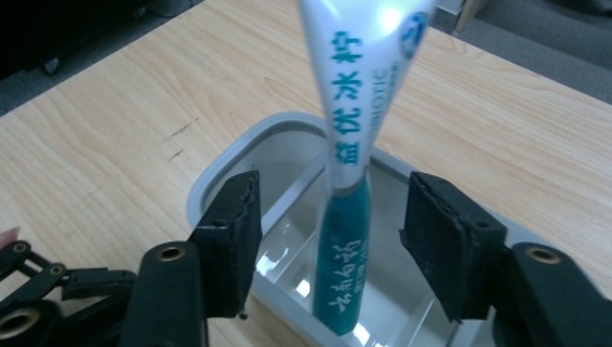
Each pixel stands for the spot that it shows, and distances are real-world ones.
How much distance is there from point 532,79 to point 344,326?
12.47 inches

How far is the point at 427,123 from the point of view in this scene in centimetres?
29.6

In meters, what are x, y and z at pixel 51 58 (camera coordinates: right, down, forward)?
(-0.945, -0.426, 1.187)

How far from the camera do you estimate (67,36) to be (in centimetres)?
118.6

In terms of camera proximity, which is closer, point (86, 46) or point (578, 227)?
point (578, 227)

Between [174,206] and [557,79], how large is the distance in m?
1.37

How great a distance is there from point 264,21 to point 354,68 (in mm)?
341

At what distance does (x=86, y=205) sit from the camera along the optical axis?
258 mm

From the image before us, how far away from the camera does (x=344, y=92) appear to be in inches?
3.19

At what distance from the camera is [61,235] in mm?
246

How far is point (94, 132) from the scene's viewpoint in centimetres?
29.8

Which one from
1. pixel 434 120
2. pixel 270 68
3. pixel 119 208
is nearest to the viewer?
pixel 119 208

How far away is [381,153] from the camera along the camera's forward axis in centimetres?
14.1

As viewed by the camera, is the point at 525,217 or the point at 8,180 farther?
the point at 8,180

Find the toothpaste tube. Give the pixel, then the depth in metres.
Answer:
(348,242), 0.108 metres

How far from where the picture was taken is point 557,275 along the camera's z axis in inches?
2.38

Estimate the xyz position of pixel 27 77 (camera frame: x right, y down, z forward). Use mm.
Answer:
(-1042, -358, 1198)
